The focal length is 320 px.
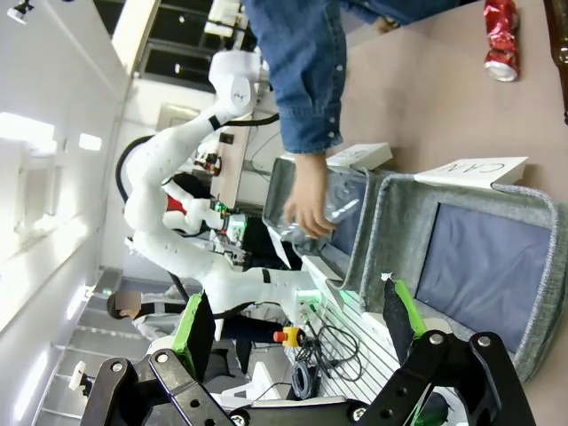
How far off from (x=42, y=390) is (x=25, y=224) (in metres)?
1.548

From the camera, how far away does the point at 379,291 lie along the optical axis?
494 millimetres

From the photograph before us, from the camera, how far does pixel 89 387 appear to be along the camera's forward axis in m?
0.514

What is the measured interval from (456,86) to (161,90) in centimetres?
508.3

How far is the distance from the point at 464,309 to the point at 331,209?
0.436m

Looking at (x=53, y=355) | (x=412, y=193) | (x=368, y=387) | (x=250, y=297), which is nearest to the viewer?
(x=412, y=193)

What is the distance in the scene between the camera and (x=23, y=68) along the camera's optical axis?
1726 mm

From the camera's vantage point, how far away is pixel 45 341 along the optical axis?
8.279ft

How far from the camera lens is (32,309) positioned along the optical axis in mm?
2327

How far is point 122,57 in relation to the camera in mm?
3964

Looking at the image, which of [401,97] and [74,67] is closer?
[401,97]

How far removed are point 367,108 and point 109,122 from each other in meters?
4.807

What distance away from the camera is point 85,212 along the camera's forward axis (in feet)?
12.709

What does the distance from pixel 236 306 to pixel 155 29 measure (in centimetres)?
491.4

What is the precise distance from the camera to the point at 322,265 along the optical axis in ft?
2.213

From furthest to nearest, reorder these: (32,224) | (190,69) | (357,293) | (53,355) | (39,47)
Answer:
1. (190,69)
2. (53,355)
3. (32,224)
4. (39,47)
5. (357,293)

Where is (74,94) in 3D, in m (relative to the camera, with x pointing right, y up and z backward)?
(-2.337, 1.392, -2.865)

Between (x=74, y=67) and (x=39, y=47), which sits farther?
(x=74, y=67)

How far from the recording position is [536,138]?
31.1cm

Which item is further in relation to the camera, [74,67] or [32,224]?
[74,67]

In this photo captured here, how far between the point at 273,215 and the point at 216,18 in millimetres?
4001

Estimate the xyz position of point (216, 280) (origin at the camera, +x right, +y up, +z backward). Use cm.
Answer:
(-20.1, -18.1, -94.3)

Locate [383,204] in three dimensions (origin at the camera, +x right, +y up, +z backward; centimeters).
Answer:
(14.9, 2.3, -46.7)
